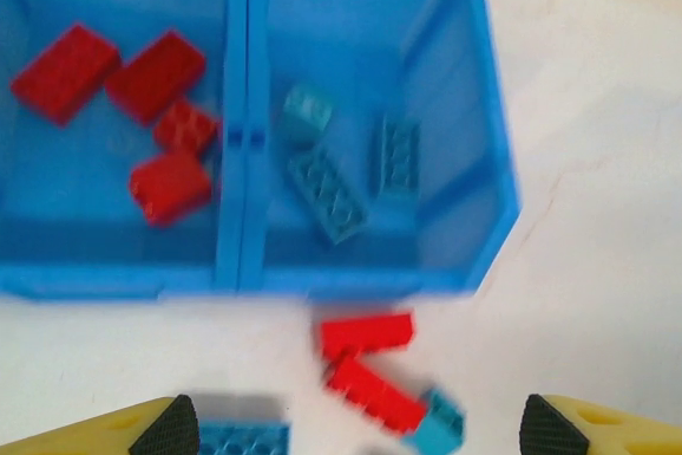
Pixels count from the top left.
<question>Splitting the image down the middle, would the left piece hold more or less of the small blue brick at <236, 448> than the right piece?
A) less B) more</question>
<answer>B</answer>
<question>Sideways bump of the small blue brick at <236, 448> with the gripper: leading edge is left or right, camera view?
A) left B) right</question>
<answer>A</answer>
